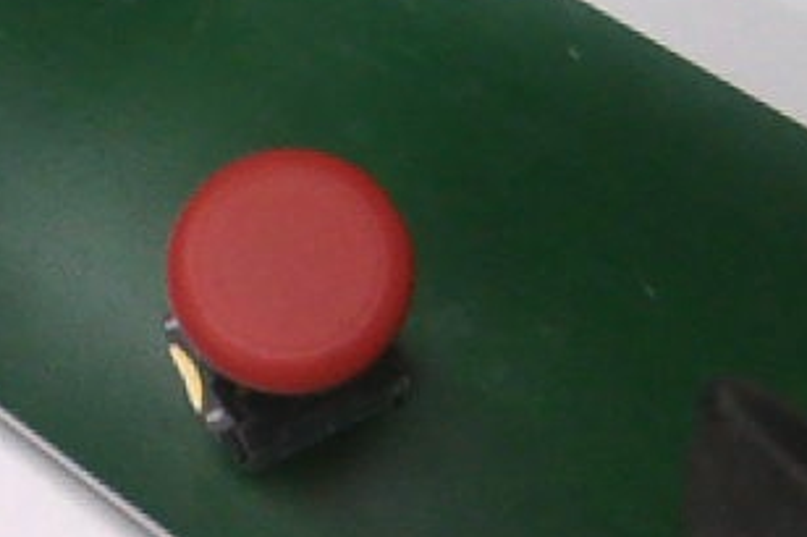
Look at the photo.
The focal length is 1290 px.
How wide do my fingers need to spread to hold the red button @ (292,247)? (Unit: millimetres) Use a full sentence.
Answer:
The true width of the red button @ (292,247) is 40 mm.
Need depth of the red button @ (292,247) from the camera. (Unit: millimetres) Use a full sentence.
Answer:
The estimated depth of the red button @ (292,247) from the camera is 211 mm.
